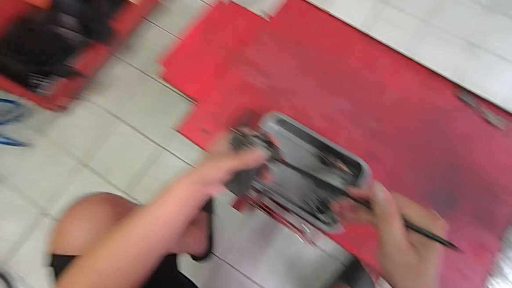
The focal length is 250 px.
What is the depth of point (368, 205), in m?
0.300
